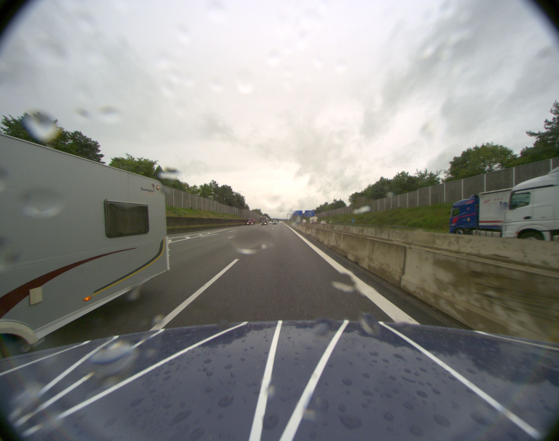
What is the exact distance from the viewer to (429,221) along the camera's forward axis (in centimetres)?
3562

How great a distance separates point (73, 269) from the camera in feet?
8.26

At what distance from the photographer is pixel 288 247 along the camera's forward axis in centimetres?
1154

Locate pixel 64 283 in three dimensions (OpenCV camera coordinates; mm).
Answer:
(-2649, 742, 2402)

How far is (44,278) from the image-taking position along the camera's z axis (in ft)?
7.26

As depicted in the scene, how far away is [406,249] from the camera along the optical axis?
10.2 metres

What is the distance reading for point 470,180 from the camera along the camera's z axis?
35.3m

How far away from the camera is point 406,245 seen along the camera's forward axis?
33.9ft

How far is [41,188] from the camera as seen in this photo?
7.23 ft

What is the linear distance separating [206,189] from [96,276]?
74045mm

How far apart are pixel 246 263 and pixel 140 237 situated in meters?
4.56

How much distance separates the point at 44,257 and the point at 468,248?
10.5 m

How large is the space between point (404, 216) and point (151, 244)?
53.4 metres

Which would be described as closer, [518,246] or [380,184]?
[518,246]

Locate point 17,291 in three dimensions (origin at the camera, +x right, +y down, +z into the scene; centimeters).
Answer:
(-266, 70, 199)

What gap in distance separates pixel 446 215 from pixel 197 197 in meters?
58.1

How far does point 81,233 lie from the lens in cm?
263

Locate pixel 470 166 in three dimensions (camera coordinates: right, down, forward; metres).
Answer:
(34.88, -10.19, 35.97)

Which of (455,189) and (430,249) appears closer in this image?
(430,249)

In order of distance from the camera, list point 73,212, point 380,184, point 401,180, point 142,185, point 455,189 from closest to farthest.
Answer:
point 73,212 → point 142,185 → point 455,189 → point 401,180 → point 380,184

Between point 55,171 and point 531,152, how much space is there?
47.0 meters

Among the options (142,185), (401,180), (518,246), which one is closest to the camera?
(142,185)
